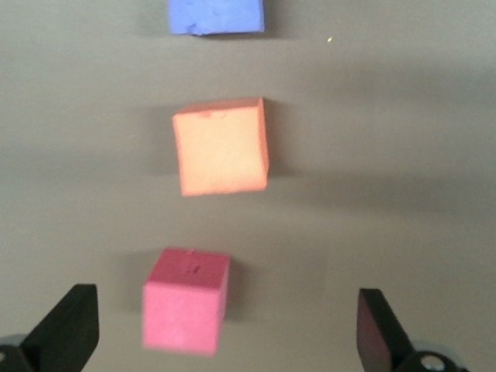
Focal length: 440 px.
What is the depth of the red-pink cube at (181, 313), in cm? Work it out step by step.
Real size ≈ 8.4 cm
Endpoints: (177, 350), (190, 249)
Size in pixels = √((190 − 177)² + (350 − 249)²) = 102 px
Distance from the camera = focal length × real size ÷ size in pixels = 440 × 8.4 ÷ 102 = 36.2 cm
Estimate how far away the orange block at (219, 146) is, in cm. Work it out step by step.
Real size ≈ 6.3 cm
Endpoints: (178, 150), (265, 143)
Size in pixels = √((265 − 178)² + (150 − 143)²) = 87 px
Distance from the camera = focal length × real size ÷ size in pixels = 440 × 6.3 ÷ 87 = 31.9 cm
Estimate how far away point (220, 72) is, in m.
0.361
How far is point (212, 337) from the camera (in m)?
0.355
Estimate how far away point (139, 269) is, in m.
0.410
